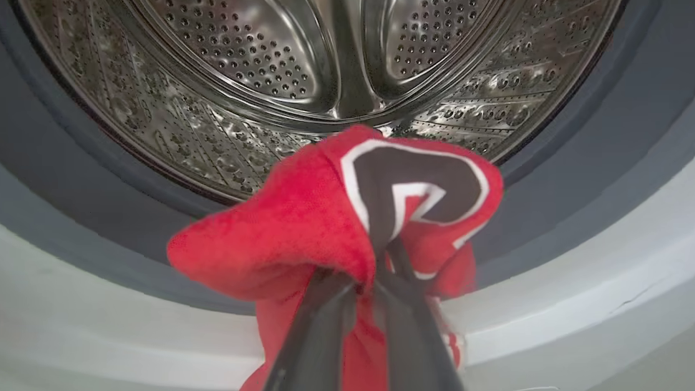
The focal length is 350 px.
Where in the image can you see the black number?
(416, 189)

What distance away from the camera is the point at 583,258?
0.697 ft

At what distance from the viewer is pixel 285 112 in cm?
55.5

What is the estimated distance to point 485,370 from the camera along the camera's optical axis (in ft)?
0.936

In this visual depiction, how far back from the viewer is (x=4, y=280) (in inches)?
7.56

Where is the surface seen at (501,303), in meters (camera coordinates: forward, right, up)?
(0.246, 0.112, -0.079)

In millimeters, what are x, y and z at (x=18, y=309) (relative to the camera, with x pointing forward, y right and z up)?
(208, -193, -67)

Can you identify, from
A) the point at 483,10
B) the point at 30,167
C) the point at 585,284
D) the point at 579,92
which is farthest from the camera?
the point at 483,10

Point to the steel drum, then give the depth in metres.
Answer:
(316, 54), 0.501 metres

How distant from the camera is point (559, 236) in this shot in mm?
189

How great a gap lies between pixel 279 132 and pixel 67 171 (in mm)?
363

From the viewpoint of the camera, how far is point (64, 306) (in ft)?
0.697

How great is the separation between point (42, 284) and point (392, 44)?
455 mm

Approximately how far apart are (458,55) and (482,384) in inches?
16.70

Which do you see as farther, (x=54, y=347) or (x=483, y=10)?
(x=483, y=10)

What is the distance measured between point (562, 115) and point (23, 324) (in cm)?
34.7

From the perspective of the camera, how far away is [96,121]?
0.218m

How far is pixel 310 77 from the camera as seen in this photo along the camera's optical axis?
0.525m

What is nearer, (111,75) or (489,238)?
(489,238)
